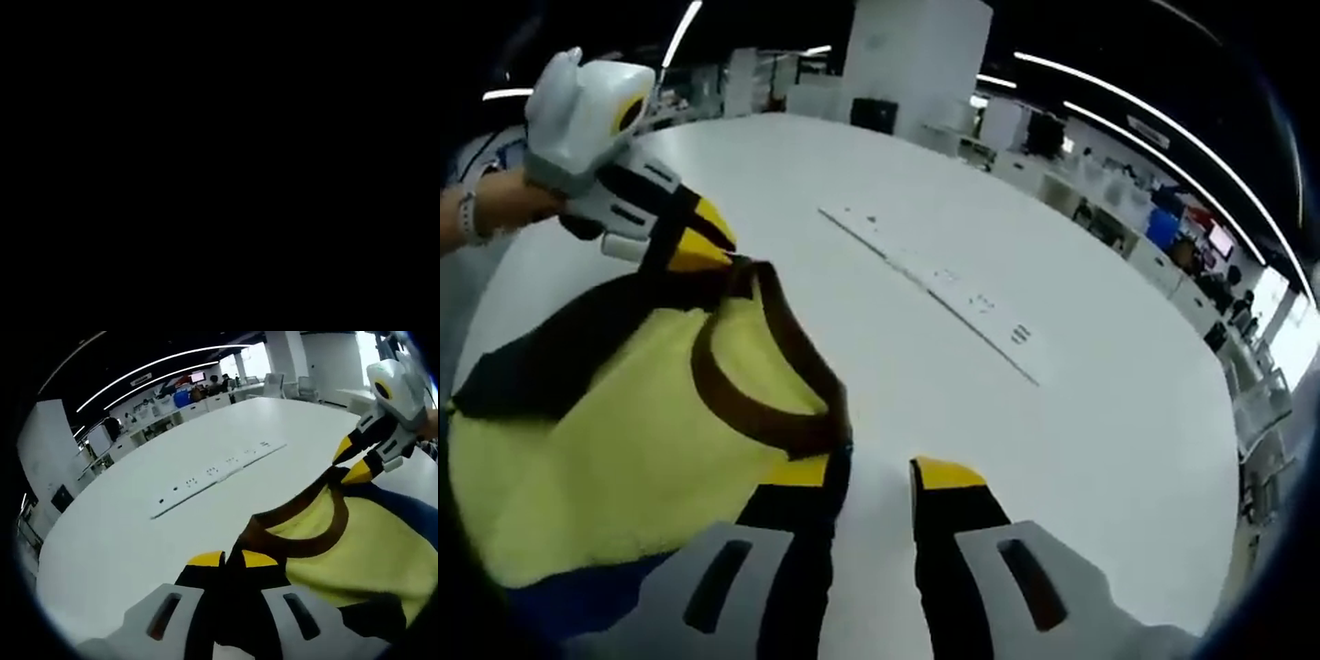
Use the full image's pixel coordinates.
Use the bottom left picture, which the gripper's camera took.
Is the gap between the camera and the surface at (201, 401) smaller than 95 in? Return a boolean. true
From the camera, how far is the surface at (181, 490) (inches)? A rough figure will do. approximately 10 in
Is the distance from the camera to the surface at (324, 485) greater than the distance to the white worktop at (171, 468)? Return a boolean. false
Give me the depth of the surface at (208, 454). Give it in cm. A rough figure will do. approximately 32 cm
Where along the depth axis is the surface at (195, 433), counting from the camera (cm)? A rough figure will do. approximately 47 cm
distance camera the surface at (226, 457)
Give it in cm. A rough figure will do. approximately 29 cm
